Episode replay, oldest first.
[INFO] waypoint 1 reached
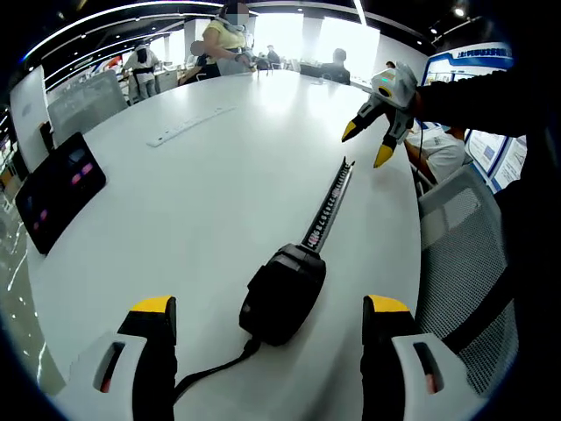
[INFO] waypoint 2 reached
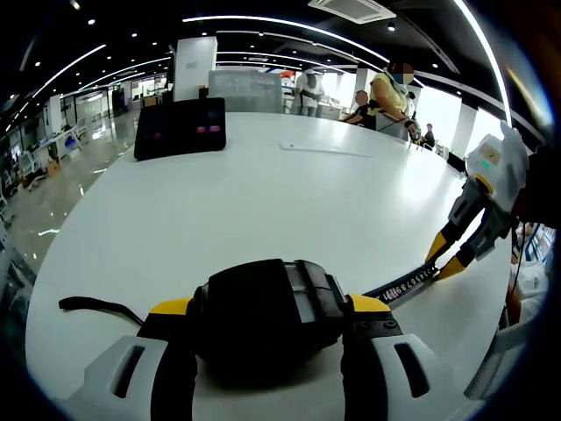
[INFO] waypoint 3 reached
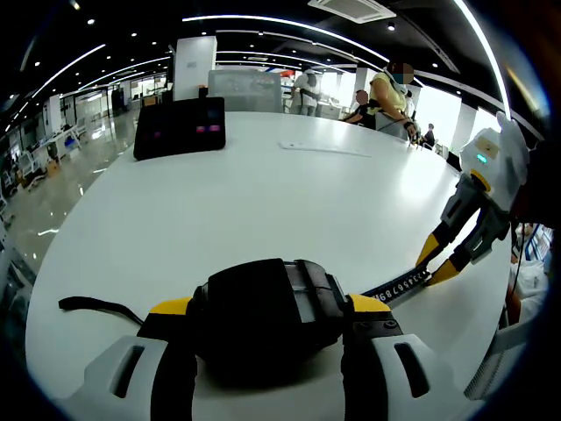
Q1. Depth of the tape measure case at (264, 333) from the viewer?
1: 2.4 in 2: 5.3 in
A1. 1

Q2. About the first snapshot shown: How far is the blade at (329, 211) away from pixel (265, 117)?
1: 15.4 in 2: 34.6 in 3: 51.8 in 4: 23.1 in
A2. 1

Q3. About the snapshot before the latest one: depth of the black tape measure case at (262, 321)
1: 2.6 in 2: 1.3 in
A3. 1

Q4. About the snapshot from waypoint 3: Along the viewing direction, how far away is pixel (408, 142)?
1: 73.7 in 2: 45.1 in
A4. 2

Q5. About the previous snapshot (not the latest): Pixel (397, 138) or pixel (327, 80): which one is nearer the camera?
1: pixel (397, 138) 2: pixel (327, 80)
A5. 1

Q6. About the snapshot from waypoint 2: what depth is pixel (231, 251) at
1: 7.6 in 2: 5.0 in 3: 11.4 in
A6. 1

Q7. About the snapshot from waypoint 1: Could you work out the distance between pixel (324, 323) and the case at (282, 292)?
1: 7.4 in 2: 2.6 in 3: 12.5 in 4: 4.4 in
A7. 4

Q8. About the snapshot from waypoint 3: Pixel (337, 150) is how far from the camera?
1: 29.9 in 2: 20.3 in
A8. 2

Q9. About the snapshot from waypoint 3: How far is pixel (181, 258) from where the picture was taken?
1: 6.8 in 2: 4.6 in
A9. 1

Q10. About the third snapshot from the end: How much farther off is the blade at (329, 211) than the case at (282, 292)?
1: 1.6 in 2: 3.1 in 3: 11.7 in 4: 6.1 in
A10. 4

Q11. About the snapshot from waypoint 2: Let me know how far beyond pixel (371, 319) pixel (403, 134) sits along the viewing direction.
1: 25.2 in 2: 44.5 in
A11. 2

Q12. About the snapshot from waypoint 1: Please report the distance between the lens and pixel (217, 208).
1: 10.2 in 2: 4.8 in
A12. 1

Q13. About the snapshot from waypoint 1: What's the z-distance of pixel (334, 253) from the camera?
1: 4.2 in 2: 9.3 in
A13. 2

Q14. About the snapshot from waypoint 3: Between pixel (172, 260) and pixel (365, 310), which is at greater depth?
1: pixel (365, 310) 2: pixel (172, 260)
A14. 2

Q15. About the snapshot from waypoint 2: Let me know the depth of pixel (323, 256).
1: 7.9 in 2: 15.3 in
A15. 1

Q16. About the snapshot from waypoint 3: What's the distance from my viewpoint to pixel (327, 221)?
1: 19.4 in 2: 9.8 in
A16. 2

